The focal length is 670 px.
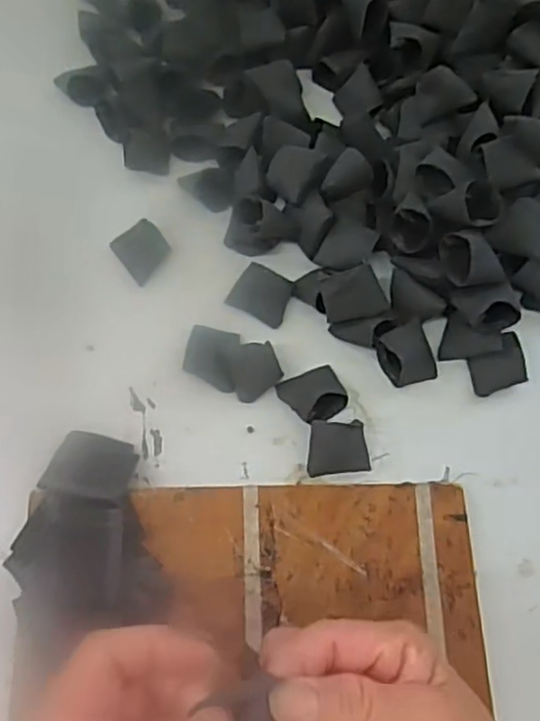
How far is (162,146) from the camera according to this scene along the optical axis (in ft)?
1.77

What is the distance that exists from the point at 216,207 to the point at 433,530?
28.2 cm

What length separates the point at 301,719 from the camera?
213 mm

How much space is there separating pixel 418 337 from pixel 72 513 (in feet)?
0.84

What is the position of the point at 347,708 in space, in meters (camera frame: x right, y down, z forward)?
(0.025, 0.112, 0.213)

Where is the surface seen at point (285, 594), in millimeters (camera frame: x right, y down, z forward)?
(9, 140, 399)

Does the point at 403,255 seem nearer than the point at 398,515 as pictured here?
No

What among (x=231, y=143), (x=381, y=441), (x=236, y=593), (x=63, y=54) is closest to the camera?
(x=236, y=593)

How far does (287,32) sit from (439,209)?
8.37 inches

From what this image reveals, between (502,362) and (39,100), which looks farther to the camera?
(39,100)

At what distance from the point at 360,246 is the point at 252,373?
12.0 cm

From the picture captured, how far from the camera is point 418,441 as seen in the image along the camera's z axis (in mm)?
452

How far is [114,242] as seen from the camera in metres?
0.50

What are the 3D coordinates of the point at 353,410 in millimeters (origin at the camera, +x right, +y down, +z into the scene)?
(57, 34, 456)

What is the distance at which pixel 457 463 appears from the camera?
17.55 inches

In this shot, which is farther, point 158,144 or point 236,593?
point 158,144

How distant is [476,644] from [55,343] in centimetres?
33.4

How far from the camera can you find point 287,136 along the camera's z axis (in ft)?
1.67

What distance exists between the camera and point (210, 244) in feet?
1.65

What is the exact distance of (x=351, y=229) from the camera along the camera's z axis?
484 millimetres

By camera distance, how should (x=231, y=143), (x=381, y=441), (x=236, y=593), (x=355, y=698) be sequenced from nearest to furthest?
(x=355, y=698)
(x=236, y=593)
(x=381, y=441)
(x=231, y=143)

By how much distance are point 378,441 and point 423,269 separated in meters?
0.12

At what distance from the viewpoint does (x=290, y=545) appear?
0.41 meters
